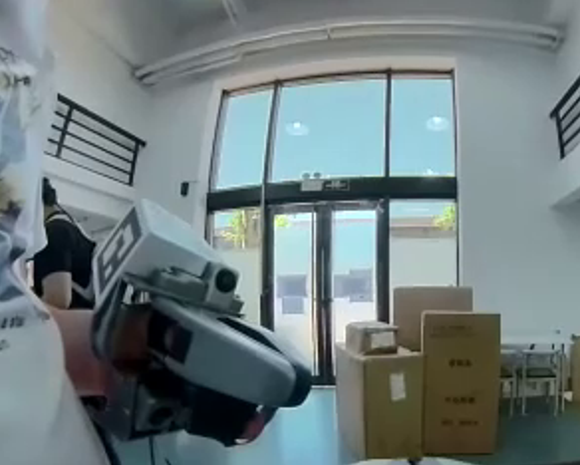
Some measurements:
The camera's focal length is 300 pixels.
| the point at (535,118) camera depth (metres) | 3.28 |
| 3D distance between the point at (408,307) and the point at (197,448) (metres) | 2.31 |
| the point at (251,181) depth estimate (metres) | 4.93 |
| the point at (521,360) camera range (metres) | 2.22 |
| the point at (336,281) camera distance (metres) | 4.10 |
